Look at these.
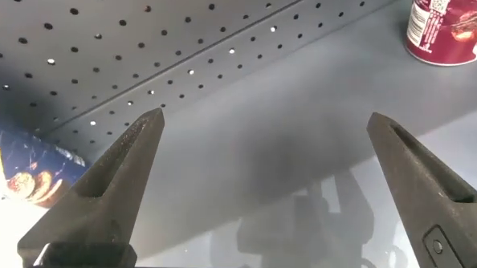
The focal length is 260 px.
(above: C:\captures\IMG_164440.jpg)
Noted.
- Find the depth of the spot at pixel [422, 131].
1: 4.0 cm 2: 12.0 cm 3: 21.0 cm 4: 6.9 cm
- 3: 21.0 cm
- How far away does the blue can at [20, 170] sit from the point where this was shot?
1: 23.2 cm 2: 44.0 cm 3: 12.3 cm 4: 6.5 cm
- 1: 23.2 cm
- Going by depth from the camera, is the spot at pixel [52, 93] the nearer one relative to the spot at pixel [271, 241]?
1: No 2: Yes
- 1: No
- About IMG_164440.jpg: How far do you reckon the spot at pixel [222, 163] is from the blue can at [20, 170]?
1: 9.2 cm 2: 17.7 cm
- 2: 17.7 cm
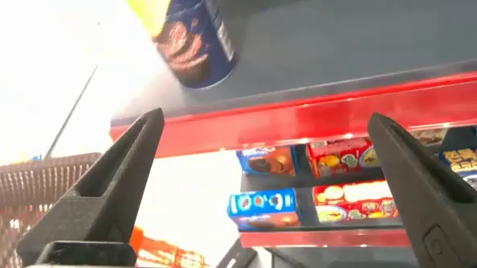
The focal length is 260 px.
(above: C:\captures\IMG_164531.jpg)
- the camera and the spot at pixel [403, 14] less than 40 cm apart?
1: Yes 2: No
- 1: Yes
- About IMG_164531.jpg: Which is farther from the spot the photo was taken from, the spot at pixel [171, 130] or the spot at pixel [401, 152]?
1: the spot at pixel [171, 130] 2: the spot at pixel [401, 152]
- 1: the spot at pixel [171, 130]
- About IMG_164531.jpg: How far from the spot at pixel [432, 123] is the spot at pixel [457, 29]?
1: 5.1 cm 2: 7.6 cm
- 2: 7.6 cm
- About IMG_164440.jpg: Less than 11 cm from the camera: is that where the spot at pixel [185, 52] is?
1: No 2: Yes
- 1: No
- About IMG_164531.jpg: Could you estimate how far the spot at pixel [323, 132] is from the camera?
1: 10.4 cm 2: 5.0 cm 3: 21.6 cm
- 3: 21.6 cm
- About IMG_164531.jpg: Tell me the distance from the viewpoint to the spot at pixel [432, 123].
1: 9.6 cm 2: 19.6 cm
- 2: 19.6 cm
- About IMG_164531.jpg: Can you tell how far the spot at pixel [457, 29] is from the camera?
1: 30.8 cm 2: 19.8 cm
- 2: 19.8 cm
